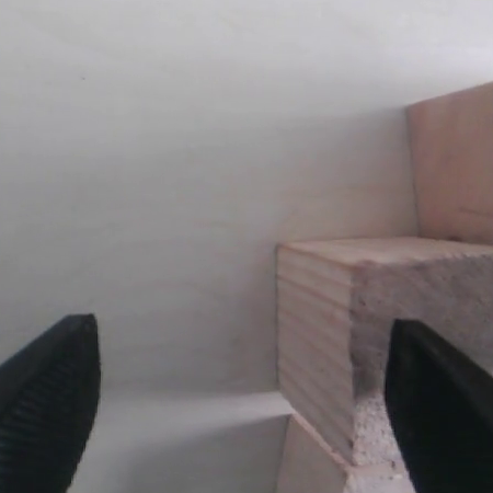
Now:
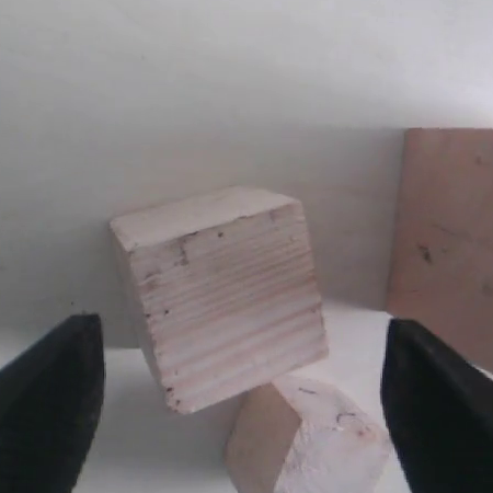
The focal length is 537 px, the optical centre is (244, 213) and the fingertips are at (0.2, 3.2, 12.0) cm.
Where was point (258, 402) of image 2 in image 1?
[296, 452]
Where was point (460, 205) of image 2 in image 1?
[487, 178]
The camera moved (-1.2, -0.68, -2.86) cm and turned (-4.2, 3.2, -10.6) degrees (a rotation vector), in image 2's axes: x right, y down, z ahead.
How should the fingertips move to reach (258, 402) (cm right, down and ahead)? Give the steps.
In image 1: (296, 452)
Lens distortion: small
With the camera's turn undone = (296, 452) rotated by (4.2, -3.2, 10.6) degrees = (225, 409)
Disparity in x = 225 - 258 = -33 px
Pixels from centre = 225 - 244 = -19 px
Depth = (focal length * move right - pixels from centre * move ahead) / disparity = (537 * (-1.2) - (-19) * (-2.86)) / (-33) = (-644.4 - 54.34) / (-33) = -698.74 / (-33) = 21.2 cm
Right of the camera = (x - centre x) * depth / focal length = (258 - 244) * 21.2 / 537 = 0.6 cm
Down from the camera = (y - centre y) * depth / focal length = (402 - 213) * 21.2 / 537 = 7.5 cm
Offset = (right, down, depth) - fingertips = (0.6, 7.5, 21.2) - (0.2, 3.2, 12.0) = (0.4, 4.3, 9.2) cm
Between the fingers? no
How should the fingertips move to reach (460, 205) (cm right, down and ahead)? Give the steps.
In image 1: (487, 178)
Lens distortion: small
With the camera's turn undone = (487, 178) rotated by (4.2, -3.2, 10.6) degrees = (459, 182)
Disparity in y = 182 - 205 = -23 px
Pixels from centre = 182 - 213 = -31 px
Depth = (focal length * move down - pixels from centre * move ahead) / disparity = (537 * (-0.68) - (-31) * (-2.86)) / (-23) = (-365.16 - 88.66) / (-23) = -453.82 / (-23) = 19.7 cm
Right of the camera = (x - centre x) * depth / focal length = (460 - 244) * 19.7 / 537 = 7.9 cm
Down from the camera = (y - centre y) * depth / focal length = (205 - 213) * 19.7 / 537 = -0.3 cm
Offset = (right, down, depth) - fingertips = (7.9, -0.3, 19.7) - (0.2, 3.2, 12.0) = (7.7, -3.5, 7.7) cm
Between the fingers? no
